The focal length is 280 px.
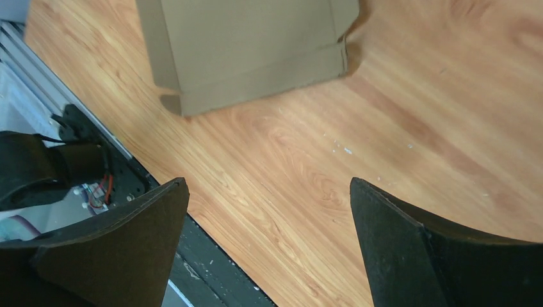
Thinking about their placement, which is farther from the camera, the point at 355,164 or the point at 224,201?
the point at 224,201

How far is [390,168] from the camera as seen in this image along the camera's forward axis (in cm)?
24.9

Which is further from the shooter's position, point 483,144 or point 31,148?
point 31,148

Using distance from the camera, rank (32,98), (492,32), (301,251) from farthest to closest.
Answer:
(32,98) > (301,251) > (492,32)

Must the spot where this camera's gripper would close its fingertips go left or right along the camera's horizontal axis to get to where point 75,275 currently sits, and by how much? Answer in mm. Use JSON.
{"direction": "left", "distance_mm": 39}

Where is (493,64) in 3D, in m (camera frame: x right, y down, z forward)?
(0.167, -0.065, 0.202)

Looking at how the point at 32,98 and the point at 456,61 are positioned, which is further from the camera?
the point at 32,98

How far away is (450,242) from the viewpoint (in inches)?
2.52

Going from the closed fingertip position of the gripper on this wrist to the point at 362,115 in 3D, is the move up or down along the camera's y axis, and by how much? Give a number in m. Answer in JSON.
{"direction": "up", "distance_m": 0.051}

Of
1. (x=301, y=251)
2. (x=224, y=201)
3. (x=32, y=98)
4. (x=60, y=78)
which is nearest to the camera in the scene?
(x=301, y=251)

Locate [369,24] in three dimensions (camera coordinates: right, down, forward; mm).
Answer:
(85, -108, 232)

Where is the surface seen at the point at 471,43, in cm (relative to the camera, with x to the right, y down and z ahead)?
(15.3, -8.2, 20.5)

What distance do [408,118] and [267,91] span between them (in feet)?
0.45

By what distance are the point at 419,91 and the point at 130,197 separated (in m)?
0.40

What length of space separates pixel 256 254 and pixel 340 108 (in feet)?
0.67

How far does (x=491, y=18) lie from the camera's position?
197 millimetres

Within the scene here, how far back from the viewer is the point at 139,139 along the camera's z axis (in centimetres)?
38.8

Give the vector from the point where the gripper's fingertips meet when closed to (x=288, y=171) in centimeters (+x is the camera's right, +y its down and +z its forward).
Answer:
(2.7, 0.3, 14.6)

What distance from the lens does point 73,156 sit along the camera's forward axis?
366mm

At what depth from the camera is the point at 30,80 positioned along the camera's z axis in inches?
18.68

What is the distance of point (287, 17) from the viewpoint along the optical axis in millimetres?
260

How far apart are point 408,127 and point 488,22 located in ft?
0.30

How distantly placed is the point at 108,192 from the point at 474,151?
0.47 meters

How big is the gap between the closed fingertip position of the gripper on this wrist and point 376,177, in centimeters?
15.2

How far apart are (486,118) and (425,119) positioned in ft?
0.14

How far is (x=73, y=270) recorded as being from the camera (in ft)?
0.20

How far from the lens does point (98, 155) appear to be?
0.40 meters
